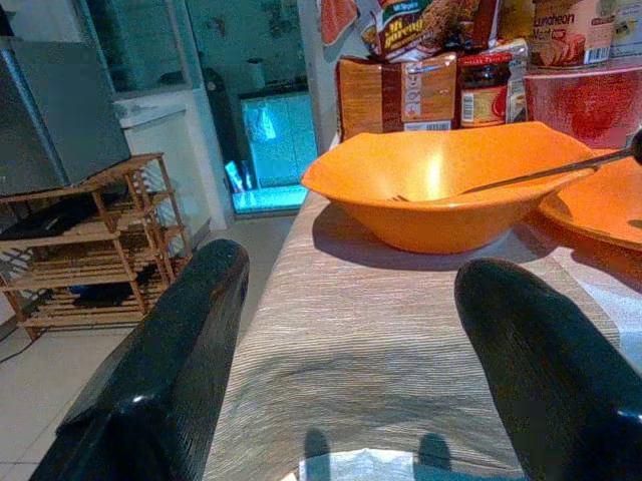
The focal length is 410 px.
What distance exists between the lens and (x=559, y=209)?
292mm

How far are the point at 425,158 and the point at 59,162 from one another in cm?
138.1

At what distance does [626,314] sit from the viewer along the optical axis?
20.0 cm

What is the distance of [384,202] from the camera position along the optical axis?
221mm

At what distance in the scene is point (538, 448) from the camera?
0.071m

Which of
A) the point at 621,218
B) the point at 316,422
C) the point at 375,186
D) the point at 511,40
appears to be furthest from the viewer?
the point at 511,40

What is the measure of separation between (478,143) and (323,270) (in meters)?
0.182

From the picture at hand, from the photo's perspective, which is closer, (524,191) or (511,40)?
(524,191)

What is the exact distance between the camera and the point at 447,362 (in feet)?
0.674

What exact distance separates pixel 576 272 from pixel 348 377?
5.69 inches

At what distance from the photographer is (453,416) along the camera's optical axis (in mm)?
220

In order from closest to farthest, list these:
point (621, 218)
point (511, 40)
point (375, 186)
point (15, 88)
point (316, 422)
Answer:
1. point (316, 422)
2. point (621, 218)
3. point (375, 186)
4. point (511, 40)
5. point (15, 88)

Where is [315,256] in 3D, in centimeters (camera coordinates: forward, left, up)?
(30.3, 0.8, -1.2)

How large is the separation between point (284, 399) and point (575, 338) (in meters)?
0.191

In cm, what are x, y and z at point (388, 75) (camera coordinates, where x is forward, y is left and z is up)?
(56.8, -8.6, 22.7)

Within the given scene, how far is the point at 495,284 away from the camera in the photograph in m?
0.089

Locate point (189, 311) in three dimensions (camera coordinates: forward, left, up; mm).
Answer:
(72, 24, -13)

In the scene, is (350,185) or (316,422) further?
(350,185)

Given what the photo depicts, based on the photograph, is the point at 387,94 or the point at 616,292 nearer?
the point at 616,292

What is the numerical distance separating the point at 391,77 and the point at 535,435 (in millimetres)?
563

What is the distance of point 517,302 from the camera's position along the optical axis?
80 mm

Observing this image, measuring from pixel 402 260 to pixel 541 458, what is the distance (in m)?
0.211

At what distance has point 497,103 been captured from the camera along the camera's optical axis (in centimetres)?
51.9
